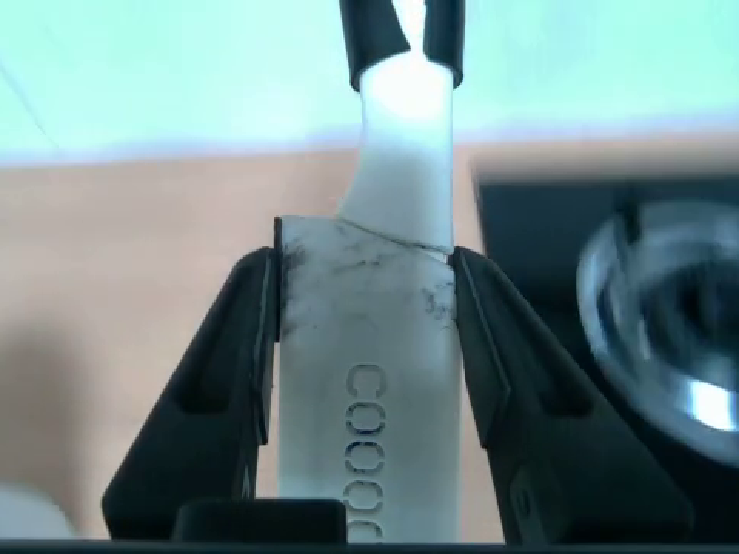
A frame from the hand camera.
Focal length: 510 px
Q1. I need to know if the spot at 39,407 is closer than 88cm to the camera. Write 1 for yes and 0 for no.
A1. 1

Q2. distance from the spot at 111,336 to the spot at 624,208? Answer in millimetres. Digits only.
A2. 494

